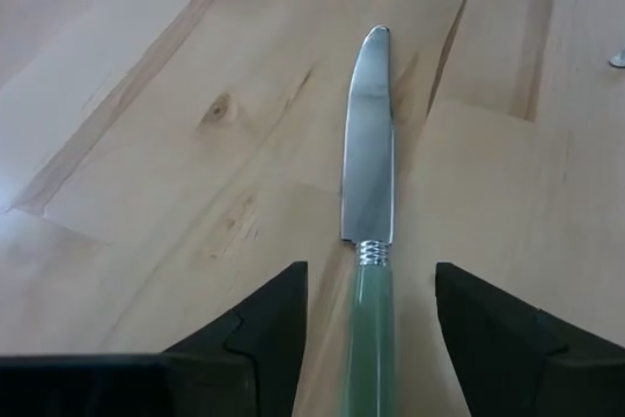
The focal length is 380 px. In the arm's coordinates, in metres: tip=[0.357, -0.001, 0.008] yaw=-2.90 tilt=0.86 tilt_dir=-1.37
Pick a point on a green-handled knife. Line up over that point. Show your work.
Green-handled knife: at (370, 220)
Where the gripper would land: (368, 291)
Error right in the image ≈ 0.002 m
Error up in the image ≈ 0.025 m
Image right, in the arm's axes = (cos(yaw), sin(yaw)) = (cos(-2.90), sin(-2.90)) = (-0.971, -0.239)
Image up, in the arm's axes = (-sin(yaw), cos(yaw)) = (0.239, -0.971)
Move = error right × image right + error up × image up = 0.002 × (-0.971, -0.239) + 0.025 × (0.239, -0.971) = (0.004, -0.025) m
Target = tip + move = (0.357, -0.001) + (0.004, -0.025) = (0.361, -0.026) m
Distance to move = √(0.004² + (-0.025)²) = 0.025 m
Lined up before moving (within 0.02 m)? 0.025 ≥ 0.02, so no
